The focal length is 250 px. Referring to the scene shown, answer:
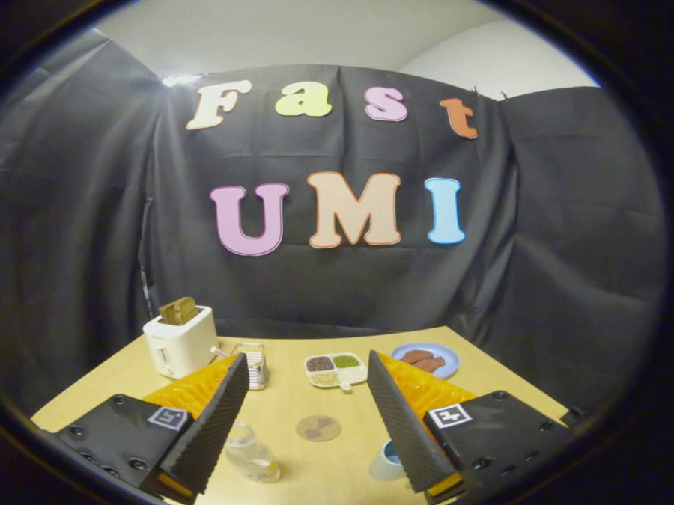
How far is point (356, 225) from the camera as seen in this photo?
92.9 centimetres

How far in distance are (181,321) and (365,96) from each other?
1.21m

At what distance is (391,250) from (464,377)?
601 millimetres

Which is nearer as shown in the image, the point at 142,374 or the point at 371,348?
the point at 142,374

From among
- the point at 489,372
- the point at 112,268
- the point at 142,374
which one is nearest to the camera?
the point at 142,374

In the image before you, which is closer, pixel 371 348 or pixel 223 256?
pixel 371 348

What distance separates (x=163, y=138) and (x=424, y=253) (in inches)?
51.08

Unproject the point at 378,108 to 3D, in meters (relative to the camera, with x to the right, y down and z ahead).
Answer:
(0.201, -0.734, 0.908)

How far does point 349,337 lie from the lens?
0.95 meters

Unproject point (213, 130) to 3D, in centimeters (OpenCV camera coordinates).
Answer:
(-51.2, -61.3, 83.7)

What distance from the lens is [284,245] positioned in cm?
90.5

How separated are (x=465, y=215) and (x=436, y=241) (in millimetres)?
206

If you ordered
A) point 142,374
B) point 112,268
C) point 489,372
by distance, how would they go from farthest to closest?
point 112,268, point 489,372, point 142,374

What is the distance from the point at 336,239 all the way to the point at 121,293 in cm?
91.5

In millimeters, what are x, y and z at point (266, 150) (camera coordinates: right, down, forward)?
(-268, -467, 870)

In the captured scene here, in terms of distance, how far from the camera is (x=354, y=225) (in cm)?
92.8

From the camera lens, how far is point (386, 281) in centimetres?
95.5

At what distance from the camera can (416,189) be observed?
0.96 m

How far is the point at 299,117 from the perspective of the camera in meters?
0.88

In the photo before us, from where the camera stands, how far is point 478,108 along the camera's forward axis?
0.95 metres

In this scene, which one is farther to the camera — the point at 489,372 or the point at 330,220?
the point at 330,220

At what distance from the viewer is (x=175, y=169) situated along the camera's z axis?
0.81 metres

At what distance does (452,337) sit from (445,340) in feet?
0.17
